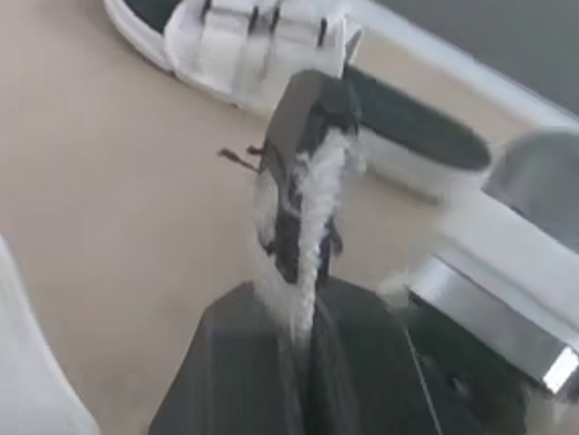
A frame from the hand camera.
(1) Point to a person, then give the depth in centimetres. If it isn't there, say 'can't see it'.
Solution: can't see it
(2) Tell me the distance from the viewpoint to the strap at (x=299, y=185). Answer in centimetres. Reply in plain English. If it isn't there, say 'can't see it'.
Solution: 7.8 cm or so.
